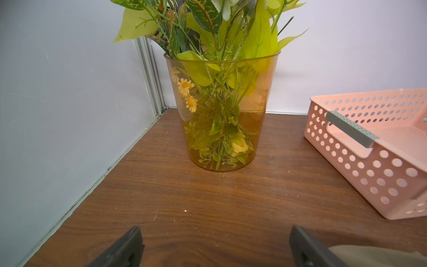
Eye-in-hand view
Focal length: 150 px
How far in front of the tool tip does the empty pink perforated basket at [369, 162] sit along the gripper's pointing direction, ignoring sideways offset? 4.3in.
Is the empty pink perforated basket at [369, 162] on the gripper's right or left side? Right, that's it.
